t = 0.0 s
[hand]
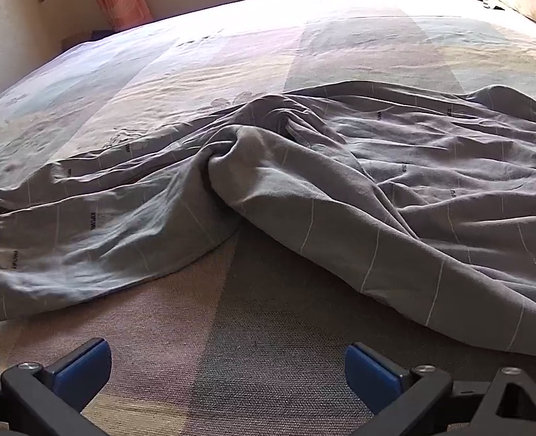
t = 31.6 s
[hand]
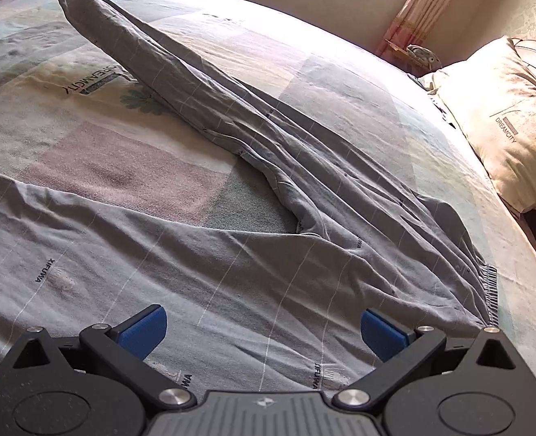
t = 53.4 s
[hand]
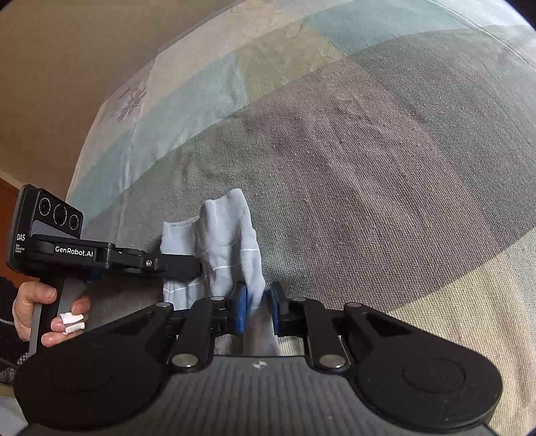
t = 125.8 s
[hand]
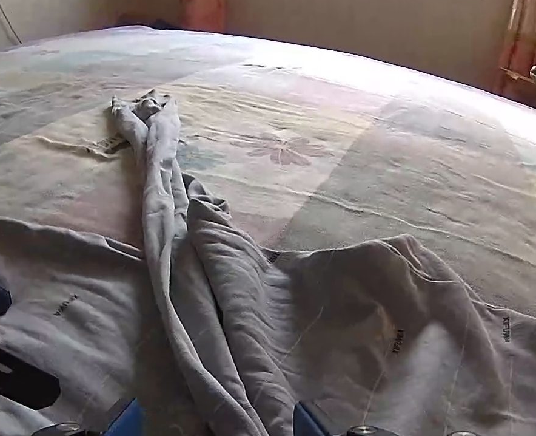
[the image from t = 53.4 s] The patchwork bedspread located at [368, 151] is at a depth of seventeen centimetres.
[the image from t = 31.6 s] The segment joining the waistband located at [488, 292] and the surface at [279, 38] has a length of seventy-seven centimetres.
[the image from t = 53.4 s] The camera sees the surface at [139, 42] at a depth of seventy-one centimetres.
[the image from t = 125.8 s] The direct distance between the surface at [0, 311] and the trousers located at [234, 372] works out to fourteen centimetres.
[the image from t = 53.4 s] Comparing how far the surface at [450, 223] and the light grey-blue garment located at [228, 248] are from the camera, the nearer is the surface at [450, 223].
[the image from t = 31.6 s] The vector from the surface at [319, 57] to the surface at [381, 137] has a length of thirty-nine centimetres.
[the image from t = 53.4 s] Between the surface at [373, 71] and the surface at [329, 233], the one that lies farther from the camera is the surface at [373, 71].
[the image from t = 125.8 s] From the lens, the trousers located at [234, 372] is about twenty-one centimetres away.
